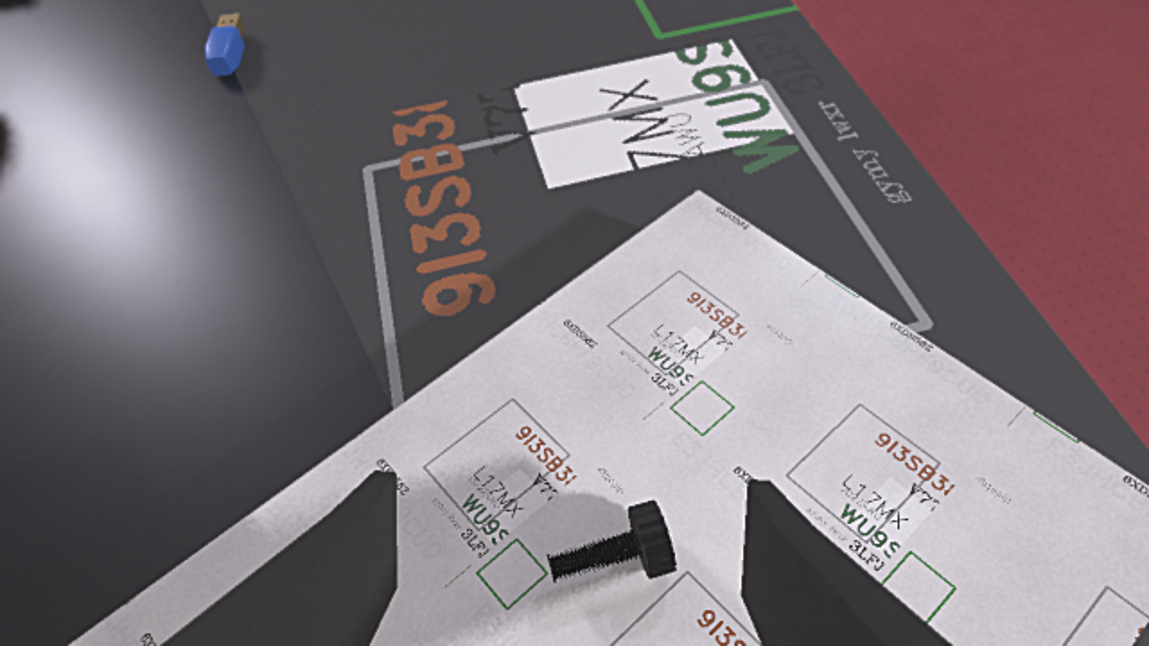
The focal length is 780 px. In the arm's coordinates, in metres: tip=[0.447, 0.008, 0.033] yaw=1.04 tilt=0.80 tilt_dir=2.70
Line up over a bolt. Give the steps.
Bolt: at (629, 546)
Spot straight below the gripper: (580, 586)
Error right in the picture ≈ 0.010 m
Error up in the picture ≈ 0.005 m
Picture right, in the arm's axes = (cos(yaw), sin(yaw)) = (cos(1.04), sin(1.04)) = (0.506, 0.862)
Picture up, in the arm's axes = (-sin(yaw), cos(yaw)) = (-0.862, 0.506)
Move = error right × picture right + error up × picture up = 0.010 × (0.506, 0.862) + 0.005 × (-0.862, 0.506) = (0.001, 0.011) m
New position = tip + move = (0.447, 0.008) + (0.001, 0.011) = (0.448, 0.019) m
Distance to move = √(0.001² + 0.011²) = 0.011 m
Already lined up (within 0.02 m)? 0.011 < 0.02, so yes
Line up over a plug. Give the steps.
Plug: at (225, 45)
Spot straight below the gripper: (580, 586)
Error right in the picture ≈ -0.147 m
Error up in the picture ≈ 0.220 m
Picture right, in the arm's axes = (cos(yaw), sin(yaw)) = (cos(1.04), sin(1.04)) = (0.506, 0.862)
Picture up, in the arm's axes = (-sin(yaw), cos(yaw)) = (-0.862, 0.506)
Move = error right × picture right + error up × picture up = -0.147 × (0.506, 0.862) + 0.220 × (-0.862, 0.506) = (-0.264, -0.015) m
New position = tip + move = (0.447, 0.008) + (-0.264, -0.015) = (0.183, -0.007) m
Distance to move = √((-0.264)² + (-0.015)²) = 0.264 m
Already lined up (within 0.02 m)? 0.264 ≥ 0.02, so no
